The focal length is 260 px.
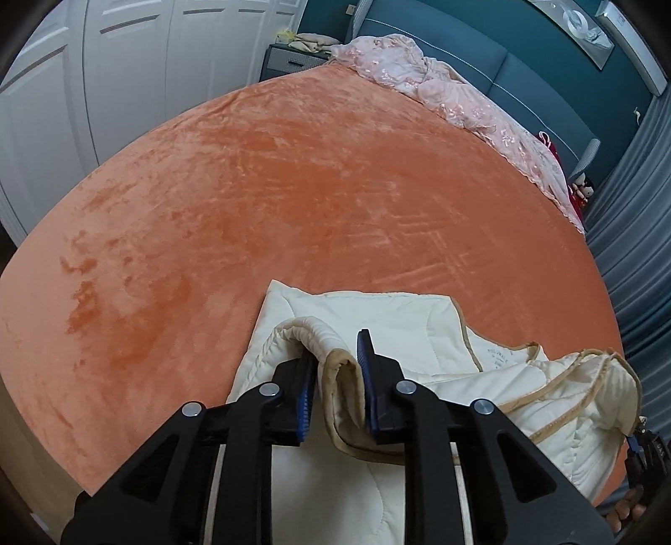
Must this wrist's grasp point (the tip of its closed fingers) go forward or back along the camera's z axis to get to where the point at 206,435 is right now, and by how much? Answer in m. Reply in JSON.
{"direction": "back", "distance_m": 0.070}

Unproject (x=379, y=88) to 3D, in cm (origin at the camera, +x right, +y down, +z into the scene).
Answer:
(18.7, -78.0, 88.2)

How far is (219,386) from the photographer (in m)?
0.180

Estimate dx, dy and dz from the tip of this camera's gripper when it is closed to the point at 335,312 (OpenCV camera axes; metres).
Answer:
(0.000, 0.001, 0.103)

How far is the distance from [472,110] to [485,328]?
115.2 cm

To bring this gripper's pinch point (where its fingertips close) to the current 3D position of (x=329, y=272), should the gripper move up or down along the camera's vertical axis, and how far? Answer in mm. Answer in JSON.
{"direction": "up", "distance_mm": 35}

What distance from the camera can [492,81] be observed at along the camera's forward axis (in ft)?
3.442

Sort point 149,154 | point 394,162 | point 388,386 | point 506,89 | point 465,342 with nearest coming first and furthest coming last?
point 388,386
point 465,342
point 149,154
point 394,162
point 506,89

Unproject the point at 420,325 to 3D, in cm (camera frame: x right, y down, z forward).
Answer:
(8.8, 5.4, 25.3)

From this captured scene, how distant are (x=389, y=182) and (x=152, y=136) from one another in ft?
1.419

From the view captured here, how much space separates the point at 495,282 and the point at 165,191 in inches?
20.32

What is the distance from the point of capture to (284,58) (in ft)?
3.952

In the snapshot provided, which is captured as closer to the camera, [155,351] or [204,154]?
[155,351]

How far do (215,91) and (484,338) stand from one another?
5.154 ft

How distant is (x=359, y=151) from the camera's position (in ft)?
1.517

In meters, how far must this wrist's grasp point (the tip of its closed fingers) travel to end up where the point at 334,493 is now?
0.119

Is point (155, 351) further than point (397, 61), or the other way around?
point (397, 61)

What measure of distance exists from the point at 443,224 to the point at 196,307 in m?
0.394

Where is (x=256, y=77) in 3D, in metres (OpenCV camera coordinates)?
(-0.526, -1.306, 1.303)

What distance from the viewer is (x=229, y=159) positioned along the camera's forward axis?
13.12 inches

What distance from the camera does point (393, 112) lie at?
71.9 cm

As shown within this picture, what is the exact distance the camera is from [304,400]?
3.04 inches

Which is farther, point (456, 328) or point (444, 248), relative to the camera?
point (444, 248)

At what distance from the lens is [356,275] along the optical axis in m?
0.293

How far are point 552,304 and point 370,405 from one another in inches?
23.13

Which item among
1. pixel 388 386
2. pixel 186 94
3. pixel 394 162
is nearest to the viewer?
pixel 388 386

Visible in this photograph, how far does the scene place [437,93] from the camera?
0.929m
